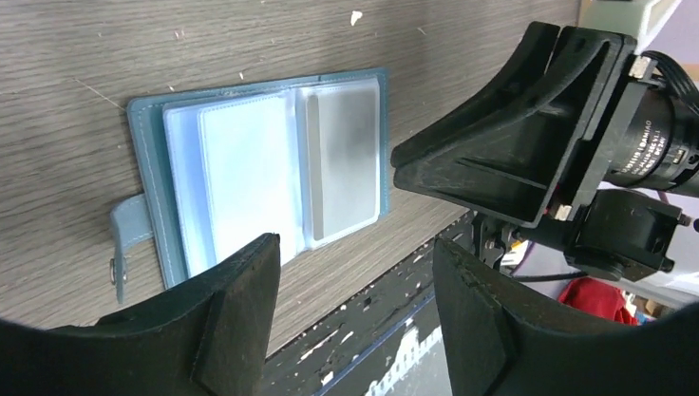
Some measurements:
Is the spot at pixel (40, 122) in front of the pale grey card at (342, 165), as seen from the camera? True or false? true
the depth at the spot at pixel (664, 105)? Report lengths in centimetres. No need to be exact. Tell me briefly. Measured from the camera, the spot at pixel (664, 105) is 21 cm away.
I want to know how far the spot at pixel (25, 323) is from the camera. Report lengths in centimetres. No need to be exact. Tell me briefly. From the lens, the spot at pixel (25, 323) is about 16 cm away.
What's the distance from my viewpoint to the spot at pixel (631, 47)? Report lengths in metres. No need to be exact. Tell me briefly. In camera coordinates, the spot at pixel (631, 47) has a depth of 0.18 m.
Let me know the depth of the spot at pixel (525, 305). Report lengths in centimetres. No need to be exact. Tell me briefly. The camera is separated from the spot at pixel (525, 305) by 8 cm.
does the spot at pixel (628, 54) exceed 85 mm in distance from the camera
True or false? true
